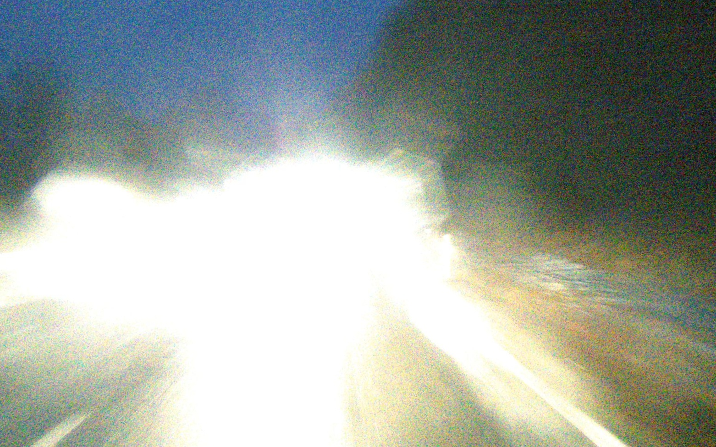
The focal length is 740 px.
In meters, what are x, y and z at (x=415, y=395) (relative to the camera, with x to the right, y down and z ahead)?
(0.51, 1.45, 6.56)

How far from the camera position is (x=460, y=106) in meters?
33.2

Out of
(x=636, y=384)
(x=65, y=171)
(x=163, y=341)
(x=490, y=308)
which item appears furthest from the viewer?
(x=65, y=171)

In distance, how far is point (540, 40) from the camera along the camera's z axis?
23377 millimetres

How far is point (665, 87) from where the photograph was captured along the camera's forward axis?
53.6 ft

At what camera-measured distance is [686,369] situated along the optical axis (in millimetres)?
6873

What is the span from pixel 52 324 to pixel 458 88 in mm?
23150

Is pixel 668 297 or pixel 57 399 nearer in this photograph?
pixel 57 399

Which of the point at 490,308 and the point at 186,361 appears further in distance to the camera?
the point at 490,308

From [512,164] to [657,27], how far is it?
651 inches

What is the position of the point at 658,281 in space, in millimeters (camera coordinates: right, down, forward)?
(5602, 1027, 13890)

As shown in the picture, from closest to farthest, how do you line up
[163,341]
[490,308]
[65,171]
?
[163,341] < [490,308] < [65,171]

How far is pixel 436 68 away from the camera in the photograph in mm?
31683

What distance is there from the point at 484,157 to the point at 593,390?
2753cm

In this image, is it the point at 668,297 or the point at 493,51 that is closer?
the point at 668,297

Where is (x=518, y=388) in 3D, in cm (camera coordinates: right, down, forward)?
(149, 146, 692)

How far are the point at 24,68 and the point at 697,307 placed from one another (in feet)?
187

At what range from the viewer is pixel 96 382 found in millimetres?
6619

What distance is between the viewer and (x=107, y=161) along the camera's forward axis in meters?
74.3

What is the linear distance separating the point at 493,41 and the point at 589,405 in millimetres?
19042

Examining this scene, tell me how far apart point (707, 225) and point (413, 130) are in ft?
122

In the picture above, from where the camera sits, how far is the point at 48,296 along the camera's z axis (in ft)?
45.1

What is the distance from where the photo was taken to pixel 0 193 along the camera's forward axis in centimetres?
5649
